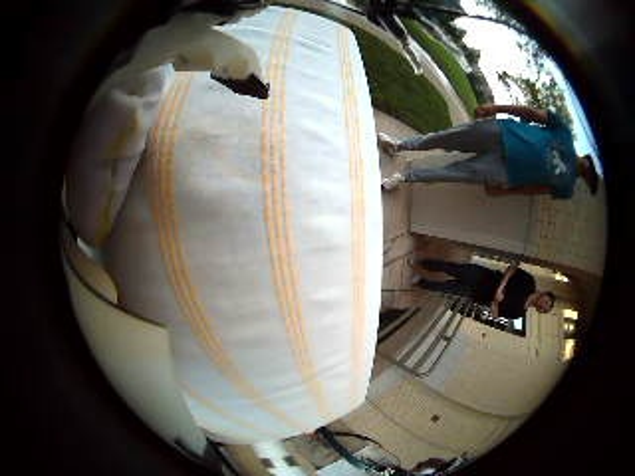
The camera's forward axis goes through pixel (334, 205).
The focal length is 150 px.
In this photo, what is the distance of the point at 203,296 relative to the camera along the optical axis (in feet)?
0.21

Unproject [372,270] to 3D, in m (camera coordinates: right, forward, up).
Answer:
(0.040, 0.135, -0.049)

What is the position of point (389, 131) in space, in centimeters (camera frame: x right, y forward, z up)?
(58.0, 125.2, 85.6)

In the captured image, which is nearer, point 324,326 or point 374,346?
point 324,326

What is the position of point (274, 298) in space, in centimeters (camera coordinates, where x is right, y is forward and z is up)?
(-3.7, 8.8, -5.2)

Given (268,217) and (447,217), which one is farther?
(447,217)

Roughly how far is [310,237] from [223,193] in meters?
0.06

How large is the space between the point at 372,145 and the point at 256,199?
0.10 metres

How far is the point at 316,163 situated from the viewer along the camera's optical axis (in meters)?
0.10

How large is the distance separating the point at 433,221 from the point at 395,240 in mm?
445

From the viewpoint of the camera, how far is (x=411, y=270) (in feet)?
5.53

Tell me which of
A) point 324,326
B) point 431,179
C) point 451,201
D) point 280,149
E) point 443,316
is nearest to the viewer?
point 280,149

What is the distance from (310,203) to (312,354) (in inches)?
5.36

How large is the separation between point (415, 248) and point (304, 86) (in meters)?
2.02

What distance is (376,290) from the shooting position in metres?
0.14

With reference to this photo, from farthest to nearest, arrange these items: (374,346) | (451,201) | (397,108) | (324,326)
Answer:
(397,108)
(451,201)
(374,346)
(324,326)

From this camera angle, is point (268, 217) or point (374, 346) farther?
point (374, 346)

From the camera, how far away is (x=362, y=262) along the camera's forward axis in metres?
0.13

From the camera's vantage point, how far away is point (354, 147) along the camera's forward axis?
111 millimetres

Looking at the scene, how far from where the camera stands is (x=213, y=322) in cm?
6.5

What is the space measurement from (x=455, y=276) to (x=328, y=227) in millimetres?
1777

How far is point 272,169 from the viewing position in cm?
8.1

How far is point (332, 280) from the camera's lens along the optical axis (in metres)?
0.11
